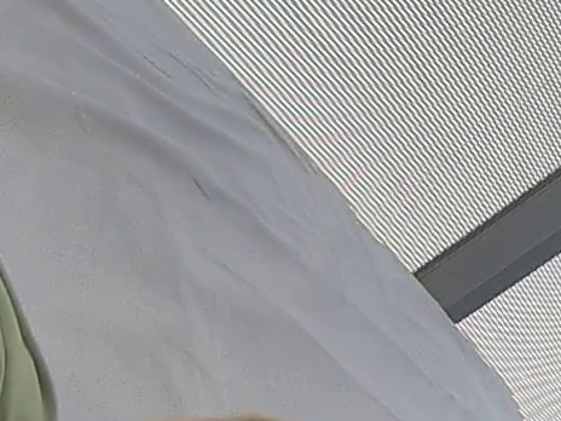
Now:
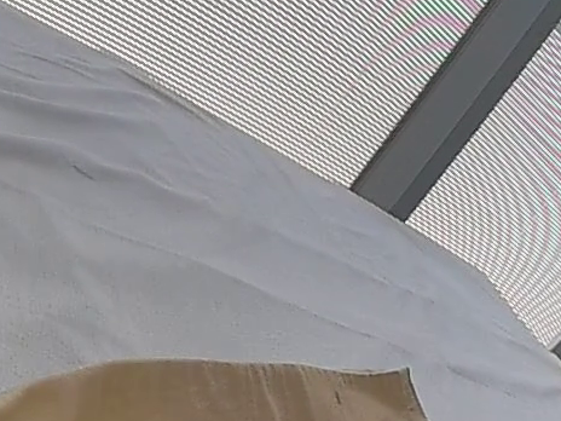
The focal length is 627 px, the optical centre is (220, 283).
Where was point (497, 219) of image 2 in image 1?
[535, 351]
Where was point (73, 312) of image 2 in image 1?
[173, 332]
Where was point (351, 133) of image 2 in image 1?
[422, 226]
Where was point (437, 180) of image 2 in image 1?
[492, 298]
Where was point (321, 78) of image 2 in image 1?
[421, 161]
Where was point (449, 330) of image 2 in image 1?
out of view
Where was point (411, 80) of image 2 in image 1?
[505, 190]
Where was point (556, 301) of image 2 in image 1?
out of view
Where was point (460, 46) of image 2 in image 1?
out of view
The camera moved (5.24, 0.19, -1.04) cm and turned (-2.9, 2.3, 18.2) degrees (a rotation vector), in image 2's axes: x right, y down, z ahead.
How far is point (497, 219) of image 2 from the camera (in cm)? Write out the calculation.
Match in image 1: (535, 351)
Lens distortion: too large to triangulate
Depth ≈ 162.8 cm
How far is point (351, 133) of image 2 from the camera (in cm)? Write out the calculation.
Match in image 1: (422, 226)
Lens distortion: too large to triangulate
Depth ≈ 148.5 cm
